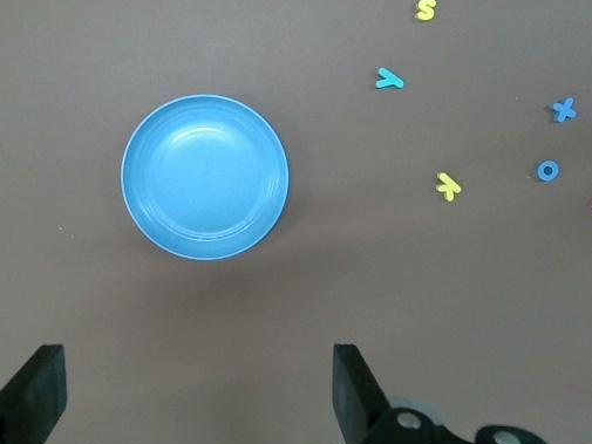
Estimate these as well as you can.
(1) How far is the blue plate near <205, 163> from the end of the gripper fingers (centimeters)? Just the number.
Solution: 39.6
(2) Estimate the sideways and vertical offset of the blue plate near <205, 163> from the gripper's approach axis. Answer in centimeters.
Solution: 1.8 to the left, then 5.2 up
